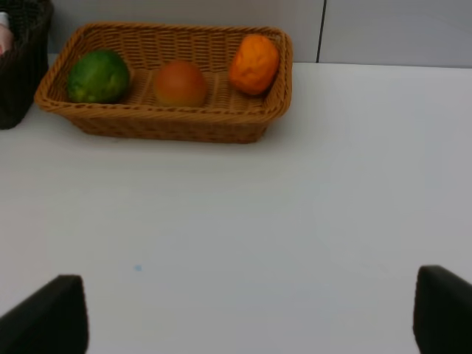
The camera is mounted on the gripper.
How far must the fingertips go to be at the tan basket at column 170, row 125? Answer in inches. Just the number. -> 16.7
